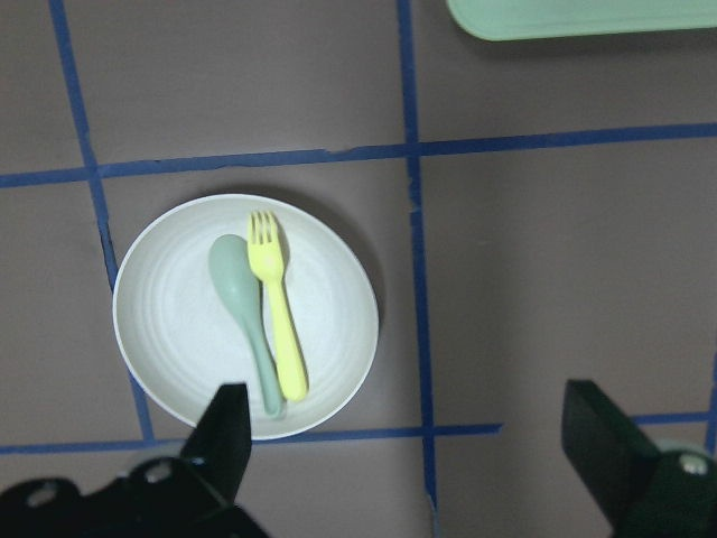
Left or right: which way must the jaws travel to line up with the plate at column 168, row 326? That's left.
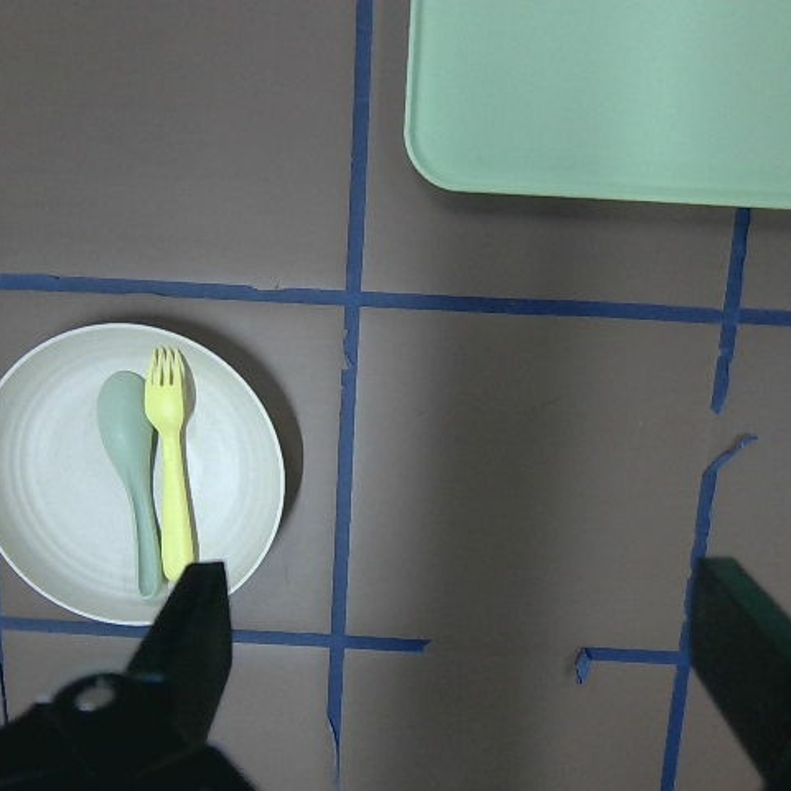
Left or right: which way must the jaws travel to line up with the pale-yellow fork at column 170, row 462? That's left.
